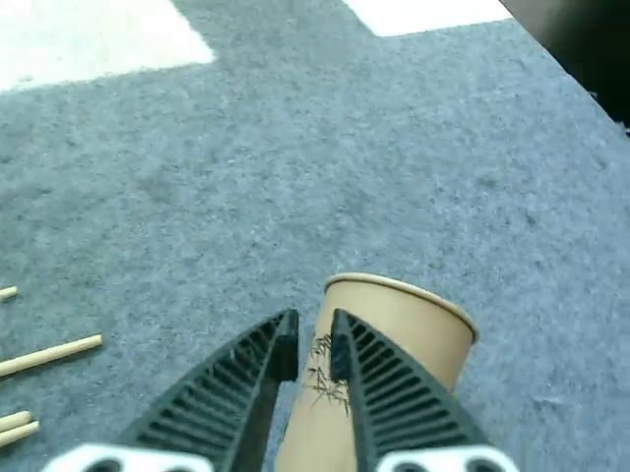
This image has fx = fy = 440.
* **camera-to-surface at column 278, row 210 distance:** 26 centimetres
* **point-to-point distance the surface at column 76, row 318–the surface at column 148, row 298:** 3 centimetres
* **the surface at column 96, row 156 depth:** 25 centimetres
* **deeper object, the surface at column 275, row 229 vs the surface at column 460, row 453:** The surface at column 275, row 229
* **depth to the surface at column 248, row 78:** 31 centimetres
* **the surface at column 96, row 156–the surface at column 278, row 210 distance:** 10 centimetres
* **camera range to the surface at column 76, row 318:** 21 centimetres
